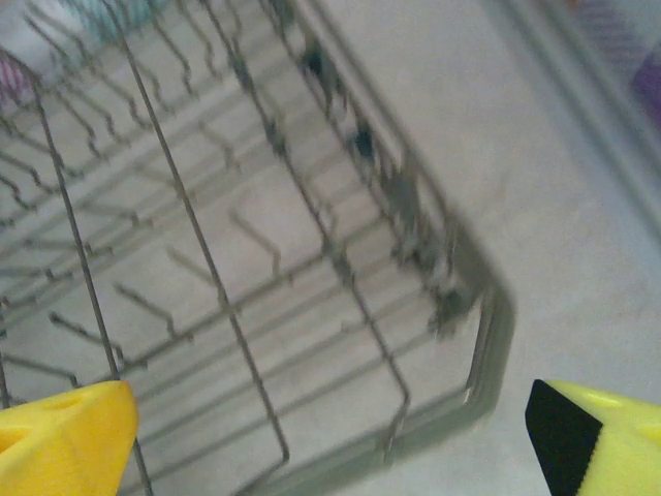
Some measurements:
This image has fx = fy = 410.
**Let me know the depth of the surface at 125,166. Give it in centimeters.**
39.9 centimeters, roughly.

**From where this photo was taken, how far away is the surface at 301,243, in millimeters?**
It's about 328 millimeters away.

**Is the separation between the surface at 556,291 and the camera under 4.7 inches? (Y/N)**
N

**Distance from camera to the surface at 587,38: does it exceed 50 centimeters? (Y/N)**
N

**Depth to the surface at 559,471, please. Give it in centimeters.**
Maybe 8.2 centimeters.

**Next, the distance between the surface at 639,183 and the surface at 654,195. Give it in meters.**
Estimated: 0.012 meters.

